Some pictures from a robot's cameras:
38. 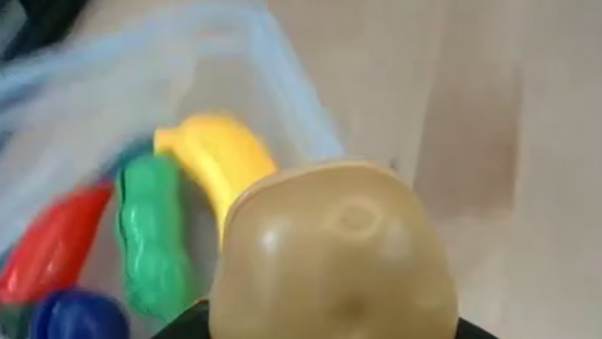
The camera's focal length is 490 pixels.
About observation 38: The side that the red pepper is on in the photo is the left.
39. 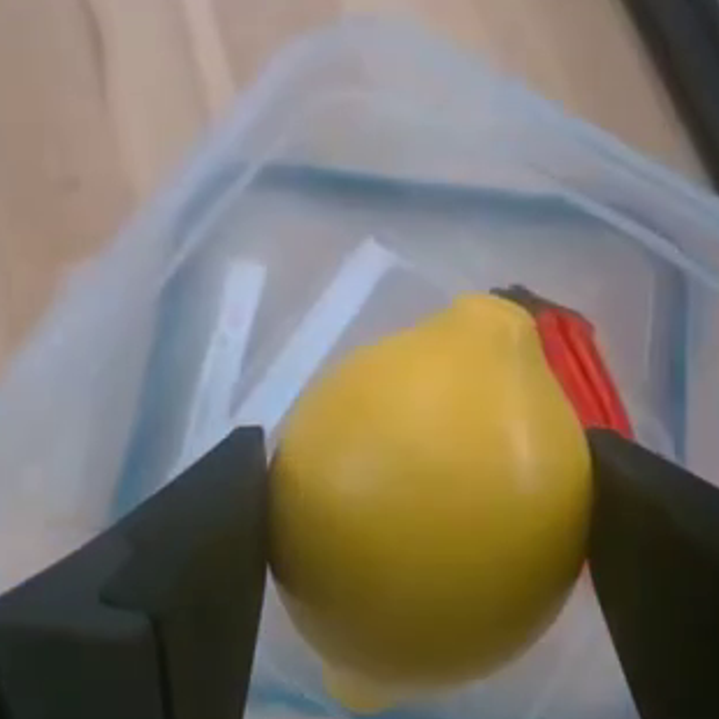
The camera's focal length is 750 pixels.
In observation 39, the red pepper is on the right.
